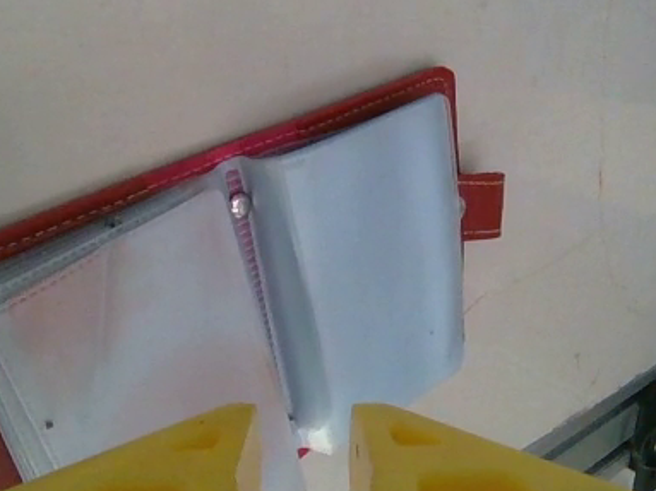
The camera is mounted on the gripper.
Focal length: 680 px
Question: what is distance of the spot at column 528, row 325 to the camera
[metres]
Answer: 0.282m

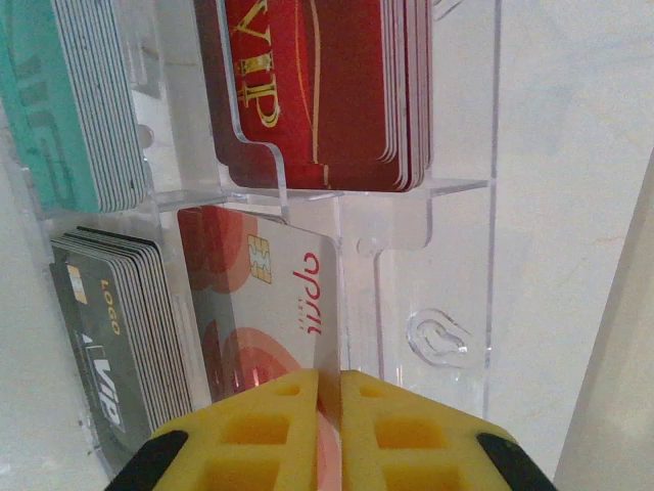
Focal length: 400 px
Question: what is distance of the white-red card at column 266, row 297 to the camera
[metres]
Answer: 0.100m

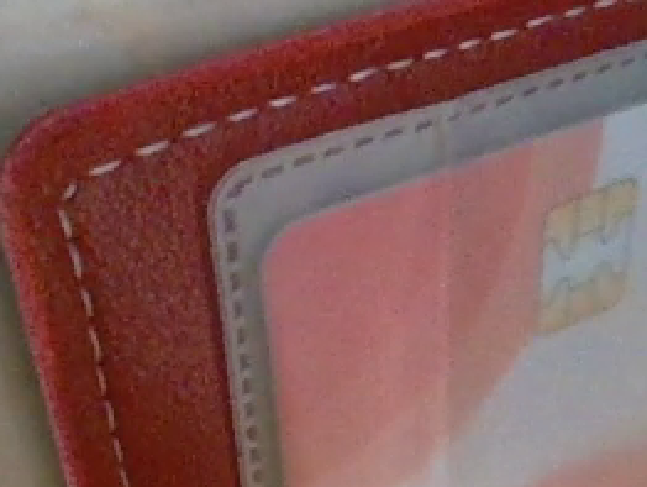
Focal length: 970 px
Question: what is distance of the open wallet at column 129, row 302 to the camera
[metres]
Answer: 0.059m

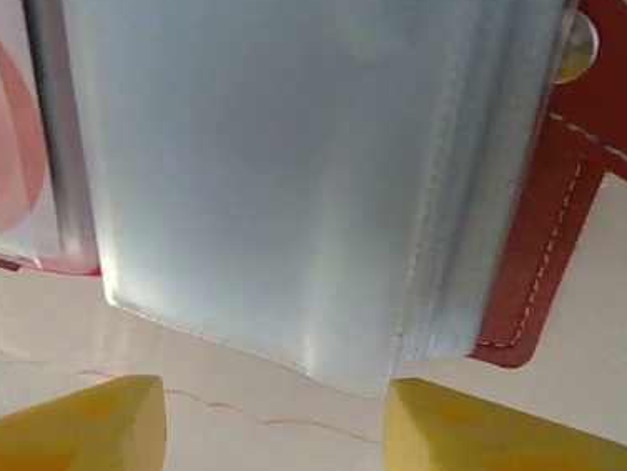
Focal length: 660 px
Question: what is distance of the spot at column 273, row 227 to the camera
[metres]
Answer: 0.101m

